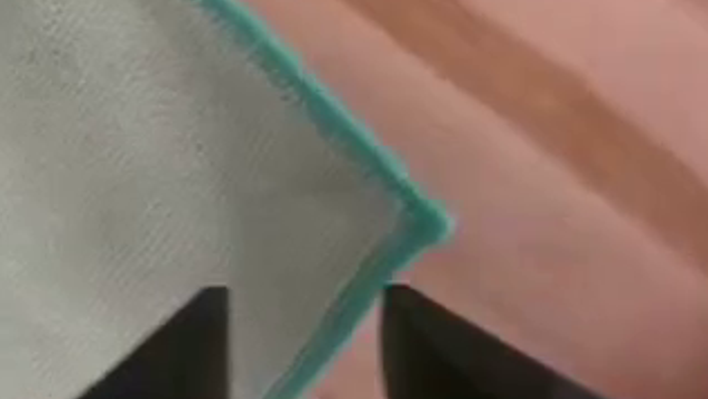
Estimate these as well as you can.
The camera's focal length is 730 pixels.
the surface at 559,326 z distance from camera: 181 millimeters
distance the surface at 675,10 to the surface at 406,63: 61 millimeters
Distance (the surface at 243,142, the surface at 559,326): 86 millimeters
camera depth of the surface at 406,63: 172 millimeters
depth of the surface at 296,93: 170 millimeters
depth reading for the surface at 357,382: 178 millimeters
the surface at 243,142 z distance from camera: 170 millimeters
